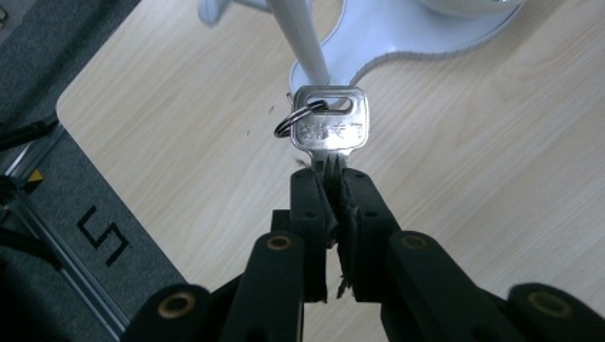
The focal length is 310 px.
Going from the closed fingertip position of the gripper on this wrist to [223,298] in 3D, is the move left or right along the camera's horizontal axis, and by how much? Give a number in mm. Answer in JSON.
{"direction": "left", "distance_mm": 26}

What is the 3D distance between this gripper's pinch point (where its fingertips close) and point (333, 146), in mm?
19

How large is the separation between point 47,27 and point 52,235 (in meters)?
0.927

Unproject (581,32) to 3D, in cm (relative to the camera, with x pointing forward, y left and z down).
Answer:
(26.6, -24.0, -12.1)

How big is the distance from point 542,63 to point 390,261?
0.982 feet

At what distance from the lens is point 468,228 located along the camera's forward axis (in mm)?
276

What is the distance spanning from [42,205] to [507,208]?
1.670m

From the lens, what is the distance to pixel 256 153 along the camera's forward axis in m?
0.320

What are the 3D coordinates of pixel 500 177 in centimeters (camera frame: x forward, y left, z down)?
(27.3, -17.5, 0.5)

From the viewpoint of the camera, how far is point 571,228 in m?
0.260

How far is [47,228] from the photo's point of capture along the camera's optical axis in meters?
1.300

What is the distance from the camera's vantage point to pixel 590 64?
26.3 cm

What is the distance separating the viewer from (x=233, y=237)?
0.321m

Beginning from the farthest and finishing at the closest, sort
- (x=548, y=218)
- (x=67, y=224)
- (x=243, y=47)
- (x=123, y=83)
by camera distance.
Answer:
(x=67, y=224)
(x=123, y=83)
(x=243, y=47)
(x=548, y=218)

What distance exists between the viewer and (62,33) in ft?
4.480

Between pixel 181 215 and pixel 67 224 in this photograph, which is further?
pixel 67 224

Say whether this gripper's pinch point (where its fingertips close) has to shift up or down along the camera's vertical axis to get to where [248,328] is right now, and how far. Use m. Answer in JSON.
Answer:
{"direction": "down", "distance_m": 0.018}

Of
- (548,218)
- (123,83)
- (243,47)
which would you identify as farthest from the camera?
(123,83)

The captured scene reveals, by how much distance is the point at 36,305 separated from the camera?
1.294m

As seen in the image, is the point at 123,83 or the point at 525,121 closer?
the point at 525,121

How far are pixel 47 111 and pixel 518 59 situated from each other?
1720mm

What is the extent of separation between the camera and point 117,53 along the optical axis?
363mm

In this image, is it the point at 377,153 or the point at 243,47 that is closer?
the point at 377,153

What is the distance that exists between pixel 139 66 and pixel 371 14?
0.863ft

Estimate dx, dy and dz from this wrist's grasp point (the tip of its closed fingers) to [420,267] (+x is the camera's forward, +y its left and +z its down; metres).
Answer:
(-0.051, -0.014, 0.012)

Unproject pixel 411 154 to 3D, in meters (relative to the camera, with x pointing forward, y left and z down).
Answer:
(0.288, -0.101, -0.016)

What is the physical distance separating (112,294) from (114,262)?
12.5cm
